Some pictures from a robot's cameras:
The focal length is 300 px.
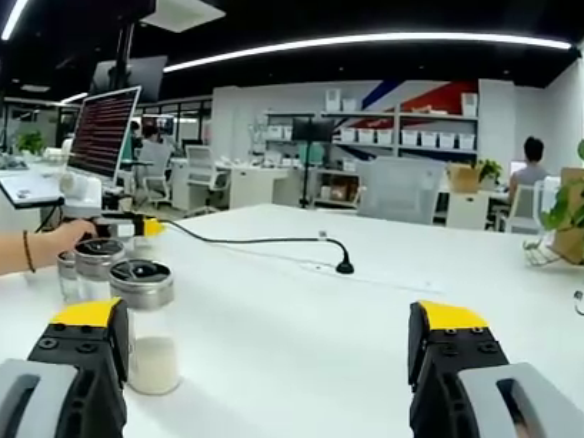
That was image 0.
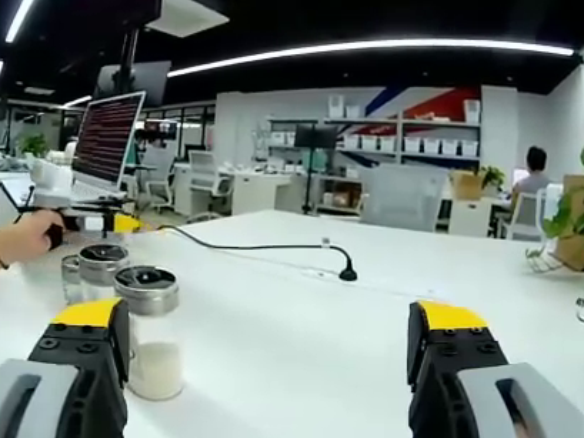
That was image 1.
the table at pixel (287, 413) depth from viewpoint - 0.24m.
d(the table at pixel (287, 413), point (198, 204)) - 4.06m.
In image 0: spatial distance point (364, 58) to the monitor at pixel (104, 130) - 5.03m.
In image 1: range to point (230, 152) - 5.56m.
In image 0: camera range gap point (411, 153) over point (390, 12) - 1.90m.
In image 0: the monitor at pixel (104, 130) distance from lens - 0.63m.
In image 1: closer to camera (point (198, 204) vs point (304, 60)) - Point (198, 204).
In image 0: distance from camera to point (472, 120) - 4.16m.
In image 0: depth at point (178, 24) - 2.92m.
